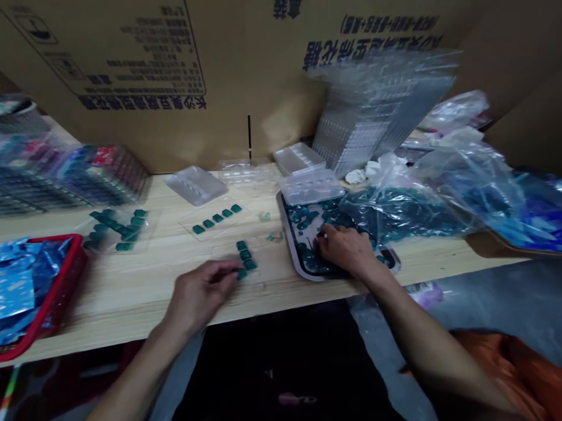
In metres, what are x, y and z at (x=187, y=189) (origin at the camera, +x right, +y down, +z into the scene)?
(-0.249, -0.076, 0.478)

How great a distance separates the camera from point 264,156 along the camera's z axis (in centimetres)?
57.4

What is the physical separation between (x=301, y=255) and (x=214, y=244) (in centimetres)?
18.7

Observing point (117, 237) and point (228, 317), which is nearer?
point (228, 317)

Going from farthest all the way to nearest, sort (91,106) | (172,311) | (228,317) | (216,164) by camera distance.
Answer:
(216,164), (91,106), (228,317), (172,311)

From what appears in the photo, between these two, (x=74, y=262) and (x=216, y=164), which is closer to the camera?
(x=74, y=262)

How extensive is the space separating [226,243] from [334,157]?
1.302 ft

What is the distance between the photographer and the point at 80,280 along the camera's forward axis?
12.20 inches

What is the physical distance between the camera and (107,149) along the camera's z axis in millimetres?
399

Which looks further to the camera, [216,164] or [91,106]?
[216,164]

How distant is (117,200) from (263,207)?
1.184 feet

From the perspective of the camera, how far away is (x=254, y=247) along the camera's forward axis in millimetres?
391

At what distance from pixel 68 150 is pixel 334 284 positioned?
26.96 inches

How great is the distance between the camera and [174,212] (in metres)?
0.44

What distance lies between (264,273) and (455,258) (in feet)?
1.31

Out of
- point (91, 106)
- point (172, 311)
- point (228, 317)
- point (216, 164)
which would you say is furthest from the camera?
point (216, 164)

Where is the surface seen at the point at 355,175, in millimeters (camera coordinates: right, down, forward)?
(208, -131, 551)

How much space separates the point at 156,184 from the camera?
0.51 metres

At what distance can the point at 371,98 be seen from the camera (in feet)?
1.23

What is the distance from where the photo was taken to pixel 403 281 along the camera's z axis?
0.36 meters

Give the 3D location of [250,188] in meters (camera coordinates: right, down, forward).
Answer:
(-0.087, -0.079, 0.515)

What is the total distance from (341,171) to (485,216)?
322mm

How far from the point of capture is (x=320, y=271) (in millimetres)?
369
